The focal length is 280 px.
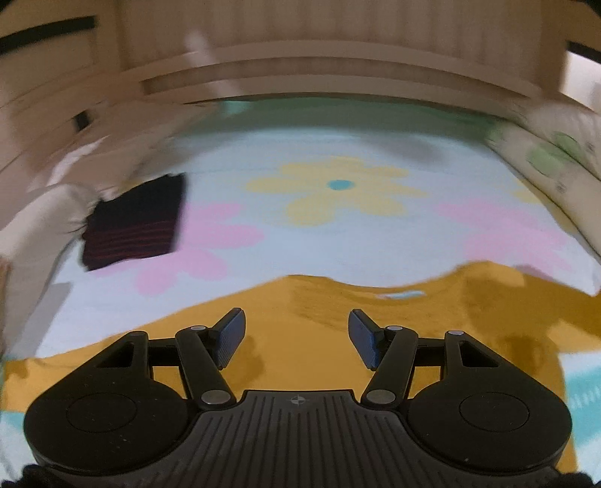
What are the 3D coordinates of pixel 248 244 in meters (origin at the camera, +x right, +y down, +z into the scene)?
(-0.076, -0.012, 0.421)

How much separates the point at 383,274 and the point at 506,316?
18.8 centimetres

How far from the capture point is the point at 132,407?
51 mm

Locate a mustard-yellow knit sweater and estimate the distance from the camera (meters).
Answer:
[301, 360], 0.275 meters

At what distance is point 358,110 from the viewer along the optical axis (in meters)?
0.87

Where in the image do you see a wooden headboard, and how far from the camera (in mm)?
(319, 71), 856 mm

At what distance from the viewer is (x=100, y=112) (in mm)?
729

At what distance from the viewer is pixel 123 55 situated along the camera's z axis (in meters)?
0.76

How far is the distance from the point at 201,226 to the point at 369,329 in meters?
0.40

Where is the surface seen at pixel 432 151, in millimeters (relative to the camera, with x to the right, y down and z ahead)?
(366, -276, 665)

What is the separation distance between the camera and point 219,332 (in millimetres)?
106

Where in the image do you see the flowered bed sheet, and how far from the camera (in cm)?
(338, 233), 43.5 cm

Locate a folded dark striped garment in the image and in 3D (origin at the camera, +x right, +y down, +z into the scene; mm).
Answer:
[135, 222], at (-296, -55, 446)

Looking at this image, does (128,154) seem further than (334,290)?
Yes

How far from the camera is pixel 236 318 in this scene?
0.420ft

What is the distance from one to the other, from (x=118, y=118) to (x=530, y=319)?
3.846 ft

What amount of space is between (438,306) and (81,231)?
2.145ft

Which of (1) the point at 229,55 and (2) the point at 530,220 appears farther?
(1) the point at 229,55

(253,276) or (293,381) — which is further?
(253,276)

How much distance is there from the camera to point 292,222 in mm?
458

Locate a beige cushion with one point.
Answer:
(34,222)

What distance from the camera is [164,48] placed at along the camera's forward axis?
2.553ft
